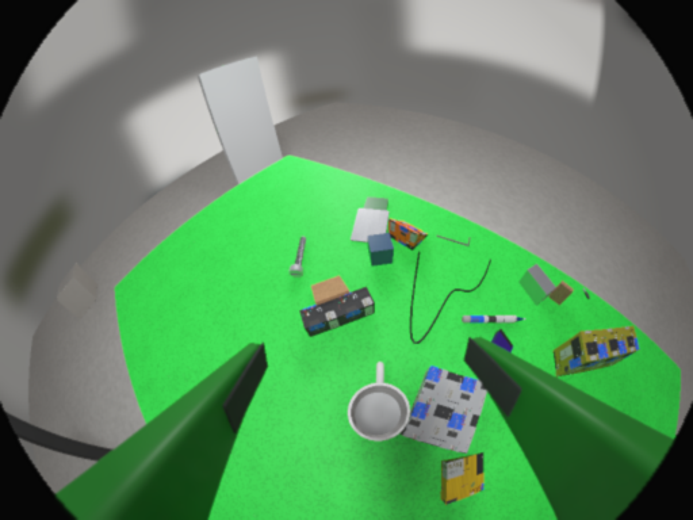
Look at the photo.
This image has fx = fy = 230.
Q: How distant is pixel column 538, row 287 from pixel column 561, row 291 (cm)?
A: 7 cm.
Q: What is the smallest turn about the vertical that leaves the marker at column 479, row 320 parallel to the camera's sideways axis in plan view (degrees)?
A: 9°.
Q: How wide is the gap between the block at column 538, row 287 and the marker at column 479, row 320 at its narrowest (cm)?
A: 5 cm.
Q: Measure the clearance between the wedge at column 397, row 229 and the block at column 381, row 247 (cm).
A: 3 cm.
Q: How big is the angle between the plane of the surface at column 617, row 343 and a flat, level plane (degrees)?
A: 0°.
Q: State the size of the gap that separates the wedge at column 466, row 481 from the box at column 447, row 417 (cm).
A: 1 cm.
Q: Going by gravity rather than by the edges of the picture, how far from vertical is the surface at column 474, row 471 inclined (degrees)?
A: 67°.
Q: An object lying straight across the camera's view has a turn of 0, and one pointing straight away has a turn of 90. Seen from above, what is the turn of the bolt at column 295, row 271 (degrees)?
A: 88°.
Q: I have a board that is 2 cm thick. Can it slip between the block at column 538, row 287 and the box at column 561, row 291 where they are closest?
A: No.
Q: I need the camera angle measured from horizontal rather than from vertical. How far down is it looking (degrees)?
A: 50°.
